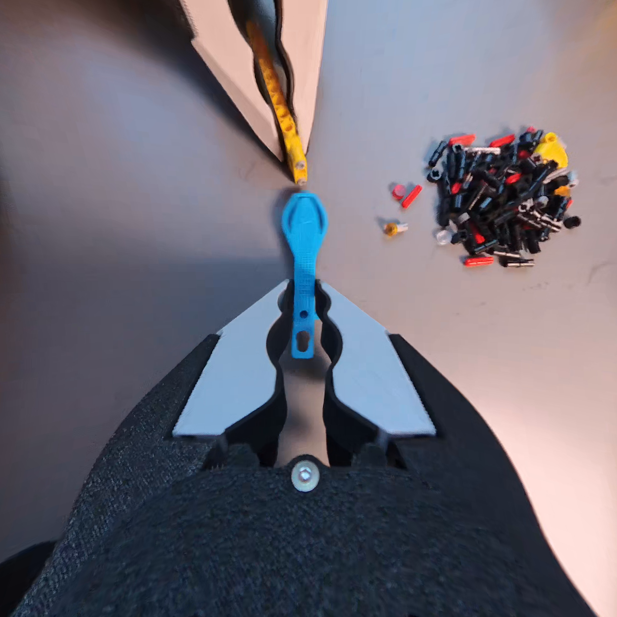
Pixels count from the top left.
**Question:** I'm trying to figure out if the yellow beam at (x=283, y=113) or point (x=595, y=50) is closer to the camera. Which?
**Answer:** the yellow beam at (x=283, y=113)

**Question:** am i right that point (x=307, y=239) is further from camera than point (x=604, y=62)
Return a boolean.
**Answer:** false

**Question:** Going by depth from the camera, is point (x=361, y=324) the nearer one relative to point (x=4, y=121)? Return a boolean.
**Answer:** true

**Question:** Report the point-to-point distance between point (x=361, y=324) and the yellow beam at (x=283, y=113). Answer in cm.
**Answer:** 12.8 cm

**Question:** From where this photo was taken, how far away is point (x=201, y=223)? Answer in cm.
**Answer:** 16.0 cm

**Question:** How far does the camera sit from point (x=9, y=269)? Answer in cm.
**Answer:** 15.4 cm

**Question:** What is the Euclidean distance between point (x=595, y=50) and point (x=307, y=239)? Answer in cm.
**Answer:** 24.1 cm

**Question:** What's the 3D distance point (x=9, y=269) to point (x=604, y=62)? Answer in cm.
**Answer:** 40.6 cm

